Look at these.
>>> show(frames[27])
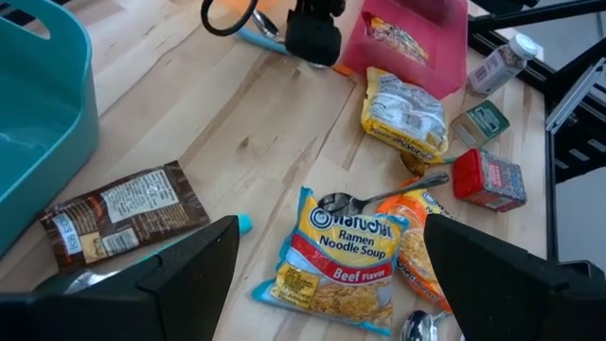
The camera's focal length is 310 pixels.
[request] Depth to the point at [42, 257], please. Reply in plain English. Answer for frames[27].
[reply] Around 0.254 m.
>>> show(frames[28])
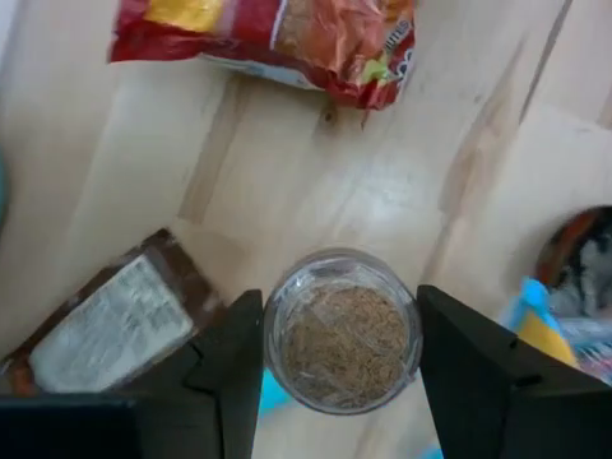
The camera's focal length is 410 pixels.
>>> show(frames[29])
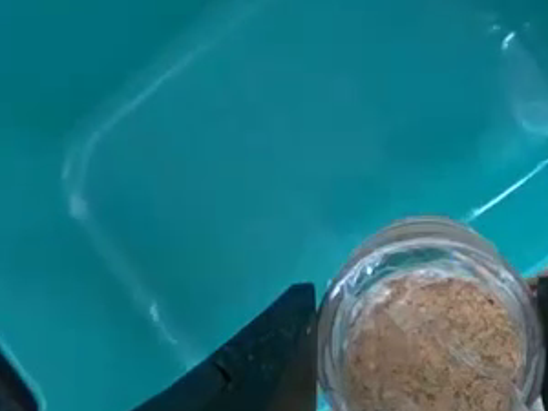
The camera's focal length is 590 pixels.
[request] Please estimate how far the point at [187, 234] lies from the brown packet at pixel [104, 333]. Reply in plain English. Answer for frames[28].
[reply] Somewhere around 0.054 m.
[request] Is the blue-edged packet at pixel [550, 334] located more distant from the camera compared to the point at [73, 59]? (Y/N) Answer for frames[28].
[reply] N.
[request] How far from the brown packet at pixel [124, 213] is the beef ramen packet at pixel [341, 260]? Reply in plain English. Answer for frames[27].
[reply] Best guess: 0.201 m.
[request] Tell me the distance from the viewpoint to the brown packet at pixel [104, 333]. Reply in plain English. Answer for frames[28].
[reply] I'd estimate 0.174 m.
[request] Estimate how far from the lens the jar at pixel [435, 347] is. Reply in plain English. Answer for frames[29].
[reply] The depth is 0.089 m.
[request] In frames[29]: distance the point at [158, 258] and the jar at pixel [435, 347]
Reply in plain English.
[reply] My estimate is 0.228 m.
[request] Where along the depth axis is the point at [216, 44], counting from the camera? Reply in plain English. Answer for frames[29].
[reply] 0.288 m from the camera.
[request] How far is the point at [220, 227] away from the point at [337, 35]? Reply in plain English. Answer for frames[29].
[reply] Just about 0.107 m.
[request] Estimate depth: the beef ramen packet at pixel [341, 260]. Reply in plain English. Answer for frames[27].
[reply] Its depth is about 0.279 m.
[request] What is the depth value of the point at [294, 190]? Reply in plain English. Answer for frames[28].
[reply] I'd say 0.188 m.
